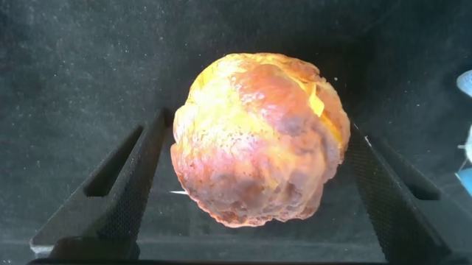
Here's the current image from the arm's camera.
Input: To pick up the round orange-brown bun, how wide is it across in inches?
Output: about 2.7 in
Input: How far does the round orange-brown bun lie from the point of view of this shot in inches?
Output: about 3.0 in
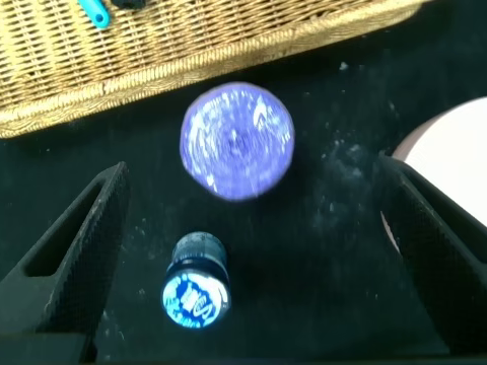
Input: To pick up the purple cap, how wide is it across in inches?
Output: about 2.4 in
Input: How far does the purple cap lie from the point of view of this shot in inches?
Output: about 7.0 in
